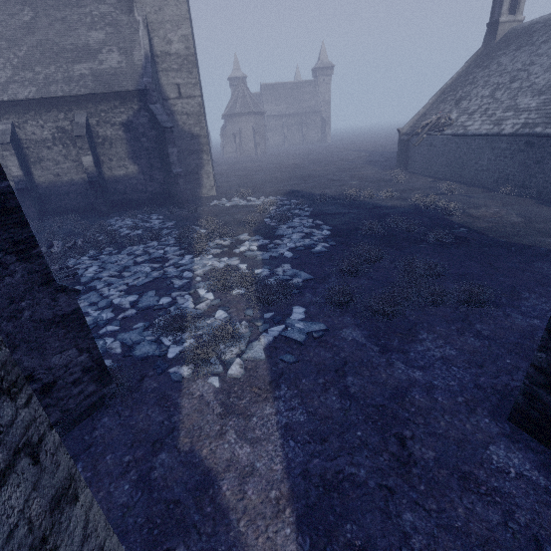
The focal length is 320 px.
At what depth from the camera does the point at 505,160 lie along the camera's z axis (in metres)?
18.0

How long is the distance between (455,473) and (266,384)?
10.0 feet

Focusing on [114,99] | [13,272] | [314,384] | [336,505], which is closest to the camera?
[336,505]

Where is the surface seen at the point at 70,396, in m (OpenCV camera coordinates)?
(-3.31, 1.95, 4.94)

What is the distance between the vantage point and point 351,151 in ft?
163

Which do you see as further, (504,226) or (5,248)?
(504,226)

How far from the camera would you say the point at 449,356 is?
613 centimetres

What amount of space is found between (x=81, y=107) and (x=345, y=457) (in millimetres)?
23041

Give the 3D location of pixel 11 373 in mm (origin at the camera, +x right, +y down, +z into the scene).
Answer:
(-1350, 500, 1562)

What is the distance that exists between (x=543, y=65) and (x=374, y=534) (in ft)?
82.5

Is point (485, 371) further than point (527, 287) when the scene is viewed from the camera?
No

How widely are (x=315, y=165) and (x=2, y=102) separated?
90.1 ft

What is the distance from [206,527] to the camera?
11.9 ft

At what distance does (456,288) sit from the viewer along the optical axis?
7796mm

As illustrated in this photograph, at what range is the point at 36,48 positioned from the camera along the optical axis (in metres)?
18.8

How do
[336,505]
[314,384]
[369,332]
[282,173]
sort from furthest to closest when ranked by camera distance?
[282,173], [369,332], [314,384], [336,505]

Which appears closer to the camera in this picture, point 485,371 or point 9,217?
point 9,217

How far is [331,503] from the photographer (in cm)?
381

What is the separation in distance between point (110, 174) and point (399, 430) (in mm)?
22209

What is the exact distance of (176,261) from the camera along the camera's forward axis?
11680 millimetres

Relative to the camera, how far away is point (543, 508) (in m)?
3.66

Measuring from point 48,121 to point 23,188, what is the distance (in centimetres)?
434

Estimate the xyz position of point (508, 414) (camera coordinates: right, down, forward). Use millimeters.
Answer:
(3508, 2113, 4844)
